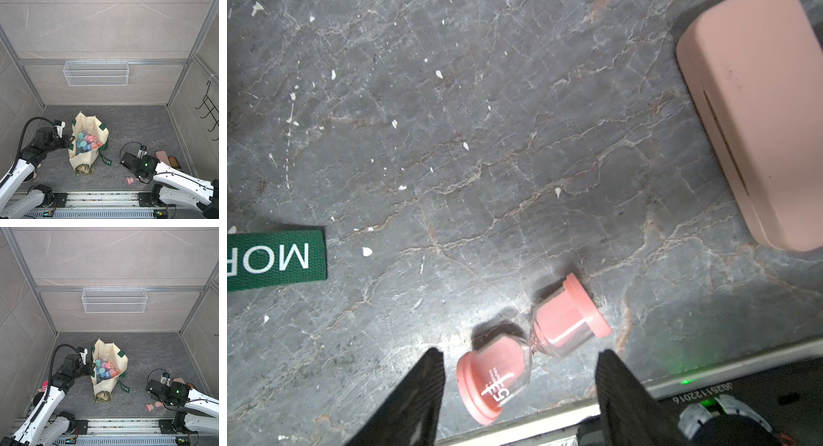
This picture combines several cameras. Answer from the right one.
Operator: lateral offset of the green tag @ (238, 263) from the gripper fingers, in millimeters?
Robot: 203 mm left
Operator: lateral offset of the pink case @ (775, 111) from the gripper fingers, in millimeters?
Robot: 161 mm right
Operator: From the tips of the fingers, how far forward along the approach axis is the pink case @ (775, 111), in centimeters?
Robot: roughly 12.0 cm
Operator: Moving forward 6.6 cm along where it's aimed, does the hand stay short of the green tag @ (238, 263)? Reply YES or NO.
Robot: YES
